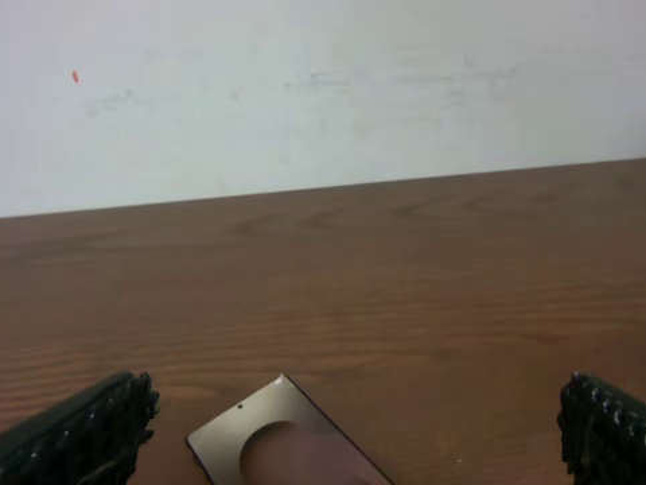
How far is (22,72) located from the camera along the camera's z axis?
1.717ft

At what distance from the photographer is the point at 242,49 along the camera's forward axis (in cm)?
53.3

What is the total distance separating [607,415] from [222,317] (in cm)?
34.5

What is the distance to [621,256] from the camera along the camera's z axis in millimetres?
431

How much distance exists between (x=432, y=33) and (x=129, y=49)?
0.37 m

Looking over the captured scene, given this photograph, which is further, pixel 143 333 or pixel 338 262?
pixel 338 262

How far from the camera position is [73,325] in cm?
39.4

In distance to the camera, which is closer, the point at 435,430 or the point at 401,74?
the point at 435,430

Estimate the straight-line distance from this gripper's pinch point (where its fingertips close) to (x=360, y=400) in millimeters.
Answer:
222

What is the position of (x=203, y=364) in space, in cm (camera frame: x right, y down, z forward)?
(-9.1, 9.4, 34.3)

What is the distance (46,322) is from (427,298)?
1.109 ft

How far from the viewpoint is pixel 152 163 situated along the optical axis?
0.59m

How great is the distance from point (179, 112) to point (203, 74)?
2.24 inches

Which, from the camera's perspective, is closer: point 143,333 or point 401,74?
point 143,333

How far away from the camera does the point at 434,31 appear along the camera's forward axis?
545mm

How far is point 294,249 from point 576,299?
0.28 m

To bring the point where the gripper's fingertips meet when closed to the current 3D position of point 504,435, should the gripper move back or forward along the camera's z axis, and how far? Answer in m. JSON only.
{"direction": "forward", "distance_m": 0.175}

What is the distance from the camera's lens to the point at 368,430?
0.28m

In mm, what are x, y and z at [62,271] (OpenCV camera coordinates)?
(-269, 30, 472)

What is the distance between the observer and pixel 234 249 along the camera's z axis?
1.603ft

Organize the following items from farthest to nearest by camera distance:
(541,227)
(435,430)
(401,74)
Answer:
(401,74) > (541,227) > (435,430)

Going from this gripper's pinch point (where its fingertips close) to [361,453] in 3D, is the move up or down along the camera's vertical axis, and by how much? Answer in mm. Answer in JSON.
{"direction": "down", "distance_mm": 93}

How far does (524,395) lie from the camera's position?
29.4 centimetres

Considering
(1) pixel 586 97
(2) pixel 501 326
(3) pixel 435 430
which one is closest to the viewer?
(3) pixel 435 430

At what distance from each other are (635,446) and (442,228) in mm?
445

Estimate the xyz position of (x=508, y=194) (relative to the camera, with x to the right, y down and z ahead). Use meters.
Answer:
(0.249, -0.064, 0.570)

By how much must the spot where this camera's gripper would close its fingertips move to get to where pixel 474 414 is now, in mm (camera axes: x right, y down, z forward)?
(95, 81, 190)
